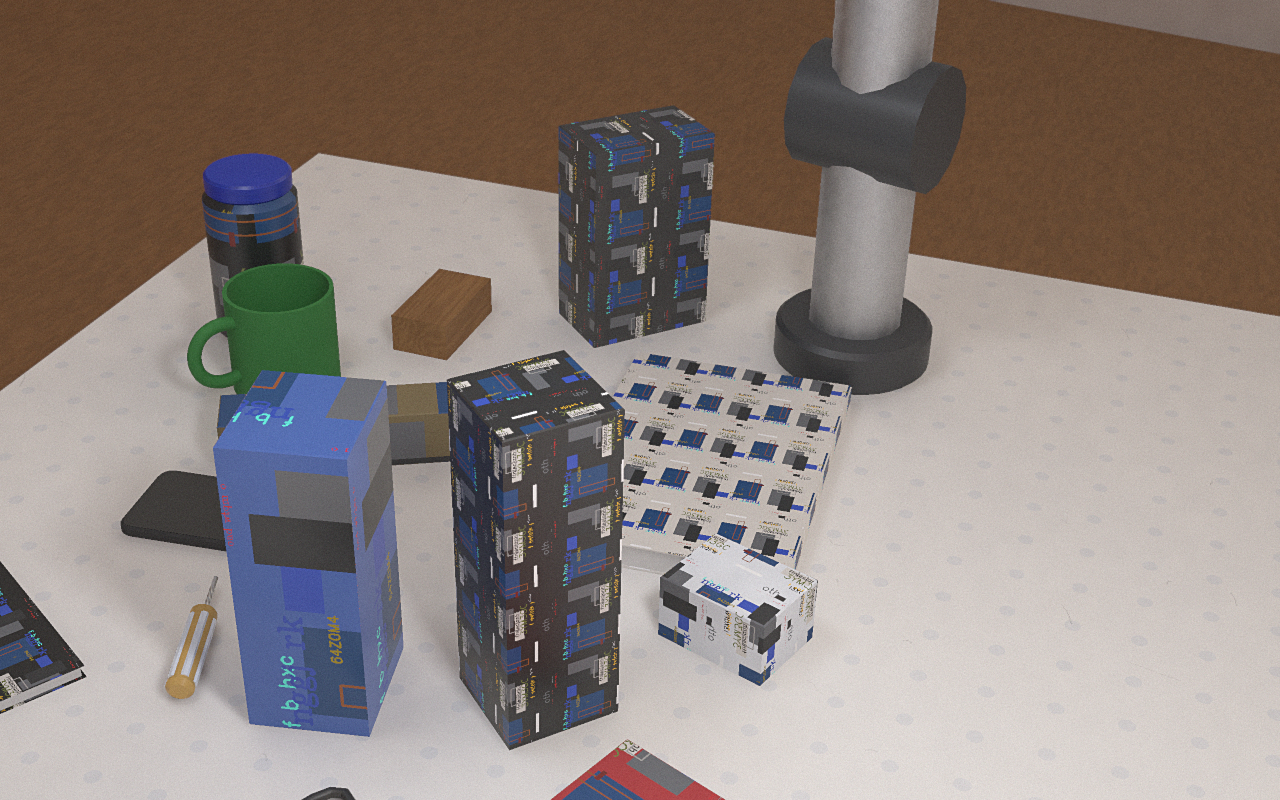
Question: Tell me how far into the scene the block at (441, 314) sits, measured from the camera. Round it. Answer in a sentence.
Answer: It's roughly 126 cm from the lens.

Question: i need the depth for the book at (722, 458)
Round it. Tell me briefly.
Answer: 112 cm.

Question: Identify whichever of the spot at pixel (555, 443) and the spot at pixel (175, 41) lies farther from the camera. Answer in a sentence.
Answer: The spot at pixel (175, 41) lies farther out.

